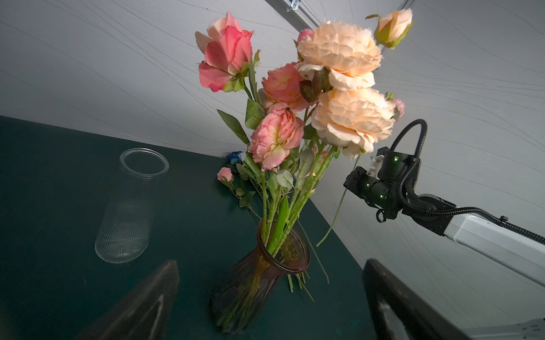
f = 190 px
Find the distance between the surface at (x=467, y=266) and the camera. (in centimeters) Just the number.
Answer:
57.1
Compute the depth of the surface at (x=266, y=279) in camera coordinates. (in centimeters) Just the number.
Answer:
29.9
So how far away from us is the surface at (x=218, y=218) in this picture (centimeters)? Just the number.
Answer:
55.4
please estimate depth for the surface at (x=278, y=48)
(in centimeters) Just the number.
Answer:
66.9
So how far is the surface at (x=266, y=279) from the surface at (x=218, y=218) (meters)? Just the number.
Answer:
0.292
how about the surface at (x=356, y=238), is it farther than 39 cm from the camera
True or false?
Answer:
true
